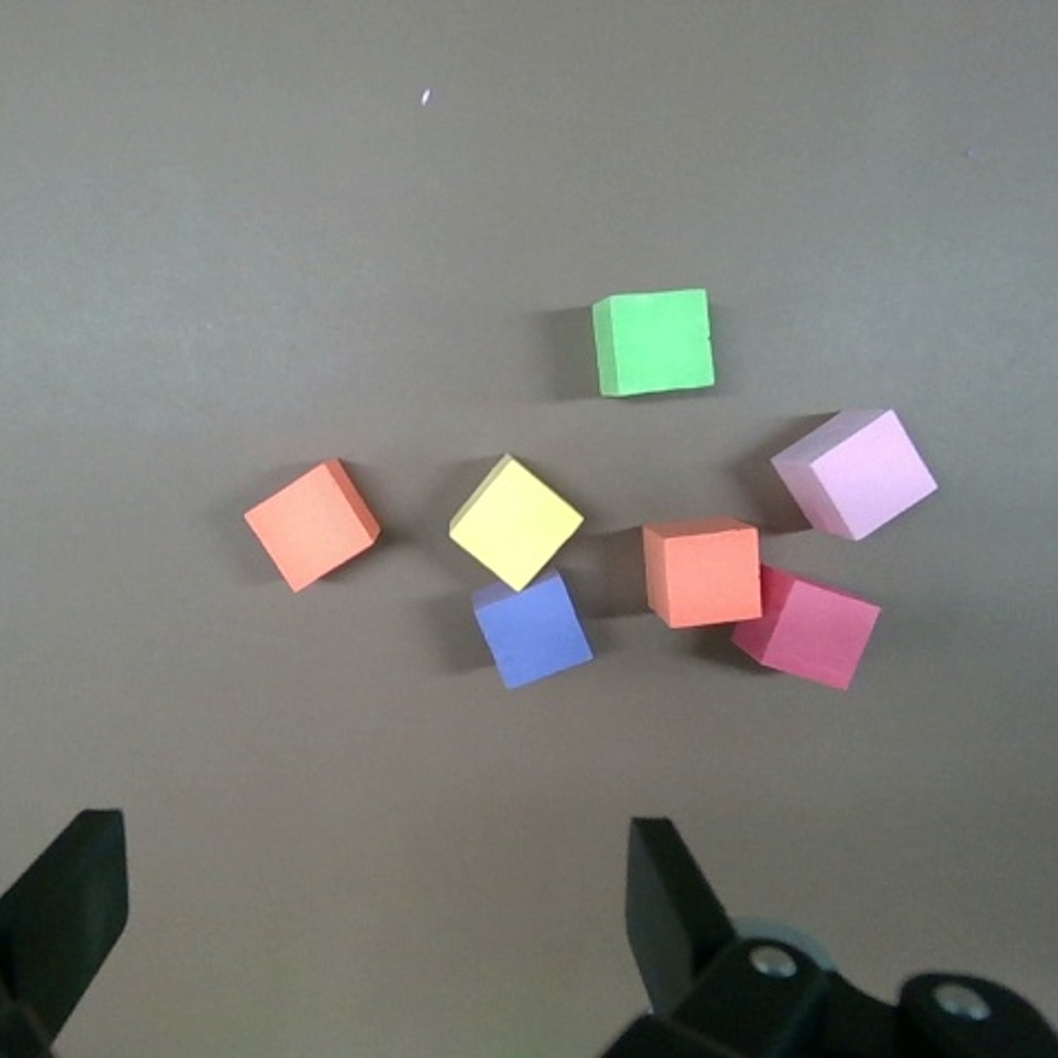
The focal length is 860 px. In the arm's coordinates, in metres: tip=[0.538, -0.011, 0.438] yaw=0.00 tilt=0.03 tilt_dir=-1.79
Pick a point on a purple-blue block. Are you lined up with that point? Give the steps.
Purple-blue block: pixel (530, 627)
Where the gripper would land: (422, 551)
Error right in the picture ≈ 0.069 m
Error up in the picture ≈ -0.042 m
Picture right, in the arm's axes = (cos(yaw), sin(yaw)) = (cos(0.00), sin(0.00)) = (1.000, 0.000)
Picture up, in the arm's axes = (-sin(yaw), cos(yaw)) = (0.000, 1.000)
Move = error right × picture right + error up × picture up = 0.069 × (1.000, 0.000) + (-0.042) × (0.000, 1.000) = (0.069, -0.042) m
Goal = tip + move = (0.538, -0.011) + (0.069, -0.042) = (0.607, -0.053) m
Distance to move = √(0.069² + (-0.042)²) = 0.081 m
Lined up (within 0.02 m)? 0.081 ≥ 0.02, so no
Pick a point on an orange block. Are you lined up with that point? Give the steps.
Orange block: pixel (316, 523)
Where the gripper would land: (422, 551)
Error right in the picture ≈ -0.066 m
Error up in the picture ≈ 0.028 m
Picture right, in the arm's axes = (cos(yaw), sin(yaw)) = (cos(0.00), sin(0.00)) = (1.000, 0.000)
Picture up, in the arm's axes = (-sin(yaw), cos(yaw)) = (0.000, 1.000)
Move = error right × picture right + error up × picture up = -0.066 × (1.000, 0.000) + 0.028 × (0.000, 1.000) = (-0.066, 0.028) m
Goal = tip + move = (0.538, -0.011) + (-0.066, 0.028) = (0.472, 0.017) m
Distance to move = √((-0.066)² + 0.028²) = 0.072 m
Lined up (within 0.02 m)? 0.072 ≥ 0.02, so no
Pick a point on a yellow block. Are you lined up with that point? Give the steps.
Yellow block: pixel (516, 523)
Where the gripper would land: (422, 551)
Error right in the picture ≈ 0.061 m
Error up in the picture ≈ 0.025 m
Picture right, in the arm's axes = (cos(yaw), sin(yaw)) = (cos(0.00), sin(0.00)) = (1.000, 0.000)
Picture up, in the arm's axes = (-sin(yaw), cos(yaw)) = (0.000, 1.000)
Move = error right × picture right + error up × picture up = 0.061 × (1.000, 0.000) + 0.025 × (0.000, 1.000) = (0.061, 0.025) m
Goal = tip + move = (0.538, -0.011) + (0.061, 0.025) = (0.599, 0.014) m
Distance to move = √(0.061² + 0.025²) = 0.066 m
Lined up (within 0.02 m)? 0.066 ≥ 0.02, so no
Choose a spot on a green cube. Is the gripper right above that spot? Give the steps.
Green cube: pixel (653, 336)
Where the gripper would land: (422, 551)
Error right in the picture ≈ 0.145 m
Error up in the picture ≈ 0.139 m
Picture right, in the arm's axes = (cos(yaw), sin(yaw)) = (cos(0.00), sin(0.00)) = (1.000, 0.000)
Picture up, in the arm's axes = (-sin(yaw), cos(yaw)) = (0.000, 1.000)
Move = error right × picture right + error up × picture up = 0.145 × (1.000, 0.000) + 0.139 × (0.000, 1.000) = (0.145, 0.139) m
Goal = tip + move = (0.538, -0.011) + (0.145, 0.139) = (0.683, 0.128) m
Distance to move = √(0.145² + 0.139²) = 0.201 m
Lined up (within 0.02 m)? 0.201 ≥ 0.02, so no
